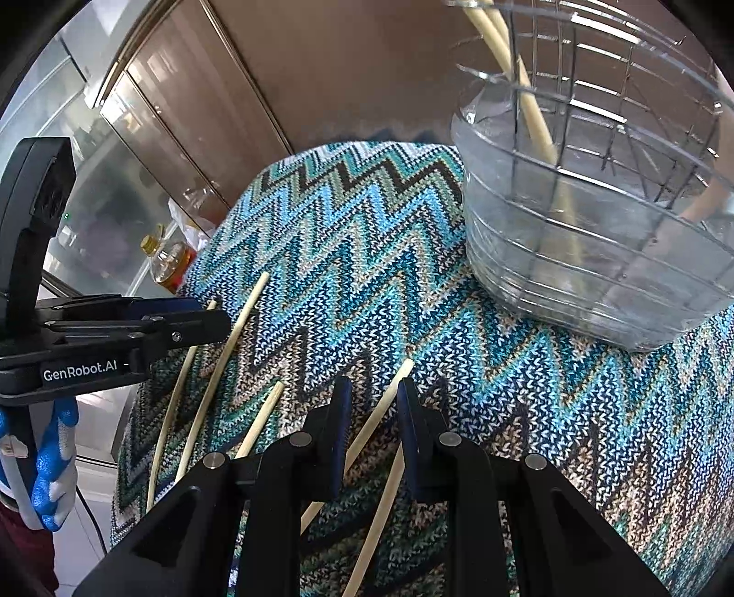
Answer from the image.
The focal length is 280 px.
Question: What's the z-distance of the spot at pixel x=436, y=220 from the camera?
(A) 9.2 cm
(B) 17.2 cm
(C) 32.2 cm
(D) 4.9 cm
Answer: B

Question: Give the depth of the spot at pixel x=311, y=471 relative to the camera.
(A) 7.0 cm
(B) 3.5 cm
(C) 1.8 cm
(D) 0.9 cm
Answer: A

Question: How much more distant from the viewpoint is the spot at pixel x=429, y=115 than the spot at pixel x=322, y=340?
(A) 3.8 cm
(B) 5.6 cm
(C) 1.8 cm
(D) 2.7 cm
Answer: A

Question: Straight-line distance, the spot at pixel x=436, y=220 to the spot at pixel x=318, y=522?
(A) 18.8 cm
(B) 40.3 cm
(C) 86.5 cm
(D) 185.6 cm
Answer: A

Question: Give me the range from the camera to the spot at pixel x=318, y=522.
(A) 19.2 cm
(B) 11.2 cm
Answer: B

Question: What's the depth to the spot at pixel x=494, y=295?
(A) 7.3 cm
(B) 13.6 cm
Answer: B

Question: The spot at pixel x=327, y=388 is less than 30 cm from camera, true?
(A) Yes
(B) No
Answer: A

